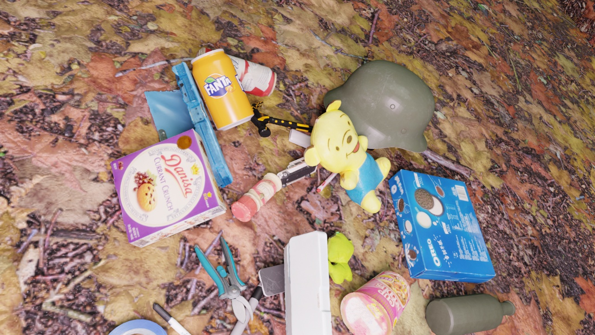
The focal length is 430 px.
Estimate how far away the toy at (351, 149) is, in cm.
87.3
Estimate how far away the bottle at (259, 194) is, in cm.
78.1
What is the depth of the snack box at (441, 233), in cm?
94.4
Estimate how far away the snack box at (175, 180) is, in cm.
67.2
